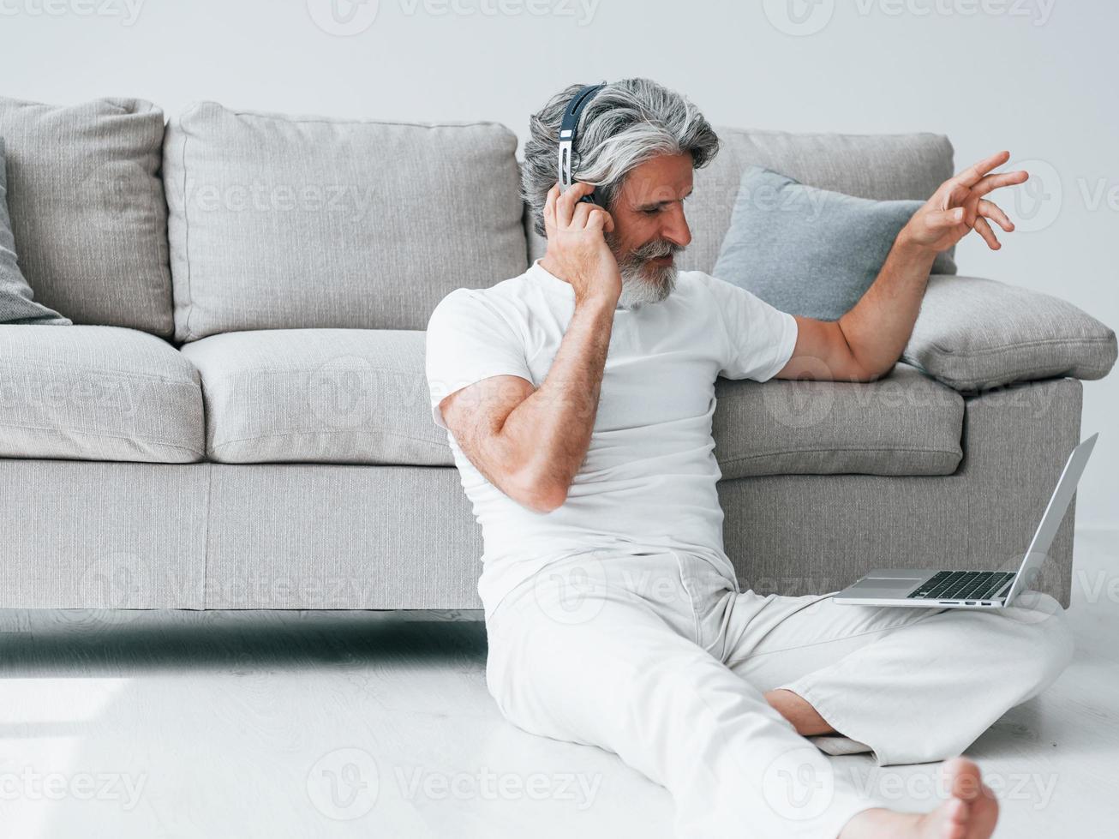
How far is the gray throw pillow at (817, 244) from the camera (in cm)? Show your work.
Endpoints: (712, 273), (922, 203)
Real size ~ 31.4 cm
Size in the image = sqrt((922 - 712)**2 + (273 - 203)**2) = 221 px
Focal length ~ 2780 px
Distance from the camera = focal length * real size / size in the image = 2780 * 31.4 / 221 = 395.0 cm
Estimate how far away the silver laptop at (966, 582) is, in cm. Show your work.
Endpoints: (834, 597), (1099, 435)
Real size ~ 36.4 cm
Size in the image = sqrt((1099 - 834)**2 + (597 - 435)**2) = 311 px
Distance from the camera = focal length * real size / size in the image = 2780 * 36.4 / 311 = 325.4 cm
